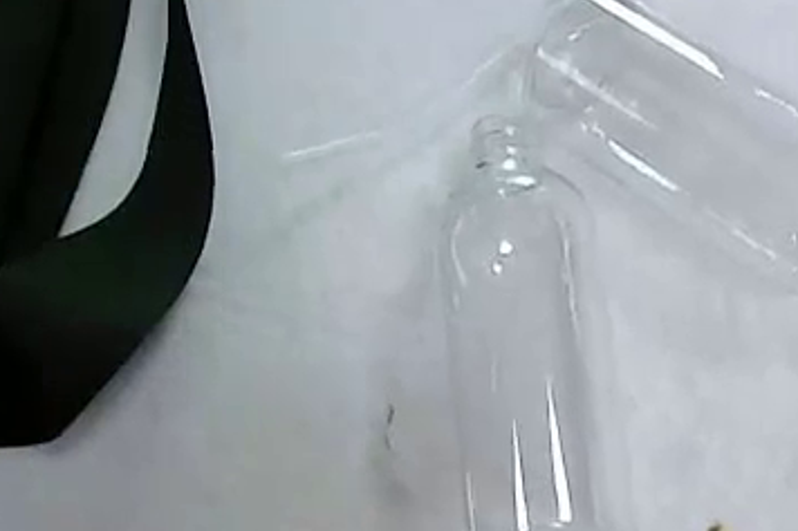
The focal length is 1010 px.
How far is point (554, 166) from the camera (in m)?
0.28
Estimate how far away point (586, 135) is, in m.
0.28
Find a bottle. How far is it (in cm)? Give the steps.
Location: (527, 328)
Opposite edges: (450, 345), (606, 330)
Span in pixels = sqrt((606 - 450)^2 + (345 - 330)^2) = 157 px
Actual span ≈ 4.3 cm
Depth = focal length * actual span / span in pixels = 1010 * 4.3 / 157 = 27.7 cm
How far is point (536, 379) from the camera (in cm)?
26.3
